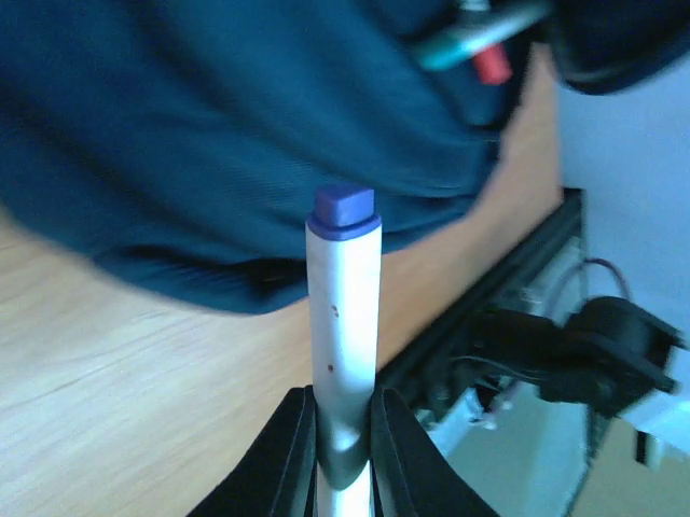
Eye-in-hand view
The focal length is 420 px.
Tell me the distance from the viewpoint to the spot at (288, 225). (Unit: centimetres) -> I'd say 15.5 cm.
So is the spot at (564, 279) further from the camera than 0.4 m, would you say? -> yes
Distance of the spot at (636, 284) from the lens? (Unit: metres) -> Its depth is about 0.603 m.
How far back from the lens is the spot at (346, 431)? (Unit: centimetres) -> Approximately 8.5 cm.
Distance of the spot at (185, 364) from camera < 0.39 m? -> yes
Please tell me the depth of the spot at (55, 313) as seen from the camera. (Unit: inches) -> About 6.7 in from the camera.
